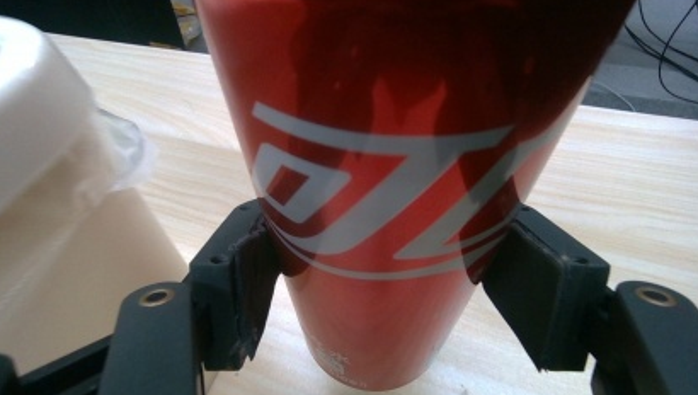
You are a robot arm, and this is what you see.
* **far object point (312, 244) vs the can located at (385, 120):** point (312, 244)
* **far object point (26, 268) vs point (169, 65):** point (169, 65)
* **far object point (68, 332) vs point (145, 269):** point (145, 269)
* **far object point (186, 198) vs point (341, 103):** point (186, 198)
